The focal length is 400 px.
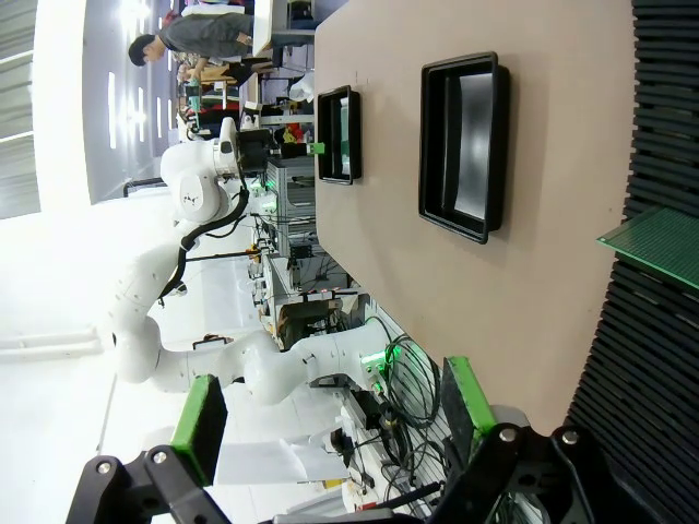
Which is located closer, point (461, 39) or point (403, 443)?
point (461, 39)

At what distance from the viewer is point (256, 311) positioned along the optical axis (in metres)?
2.68

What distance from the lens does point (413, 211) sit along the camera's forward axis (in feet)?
1.86

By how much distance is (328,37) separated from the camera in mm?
817

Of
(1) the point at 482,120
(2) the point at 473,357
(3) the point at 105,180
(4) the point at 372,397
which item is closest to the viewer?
(1) the point at 482,120

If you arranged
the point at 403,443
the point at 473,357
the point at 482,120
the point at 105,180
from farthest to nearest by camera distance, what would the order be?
the point at 105,180, the point at 403,443, the point at 473,357, the point at 482,120

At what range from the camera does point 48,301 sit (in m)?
3.47

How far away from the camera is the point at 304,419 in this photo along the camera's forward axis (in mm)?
3478

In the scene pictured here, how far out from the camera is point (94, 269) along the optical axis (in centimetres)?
360.2

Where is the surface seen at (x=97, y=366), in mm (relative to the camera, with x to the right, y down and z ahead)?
(-2786, 1043, 3641)

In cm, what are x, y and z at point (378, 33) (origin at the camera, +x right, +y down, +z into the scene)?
(4.6, -40.2, 58.2)

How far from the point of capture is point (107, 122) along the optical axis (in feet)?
12.99

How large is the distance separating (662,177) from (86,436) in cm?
397.7

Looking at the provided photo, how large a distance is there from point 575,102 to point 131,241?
4.21 meters

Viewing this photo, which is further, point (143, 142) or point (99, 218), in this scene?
point (143, 142)

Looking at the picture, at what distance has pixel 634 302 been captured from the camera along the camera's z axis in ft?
0.74

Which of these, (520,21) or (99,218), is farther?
(99,218)

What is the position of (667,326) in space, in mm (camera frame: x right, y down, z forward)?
(210, 37, 200)

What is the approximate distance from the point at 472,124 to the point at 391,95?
221 mm

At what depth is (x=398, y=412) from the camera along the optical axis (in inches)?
39.18

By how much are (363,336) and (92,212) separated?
3.69 meters

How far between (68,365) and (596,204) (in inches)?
191.17

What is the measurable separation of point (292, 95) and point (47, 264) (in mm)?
3297
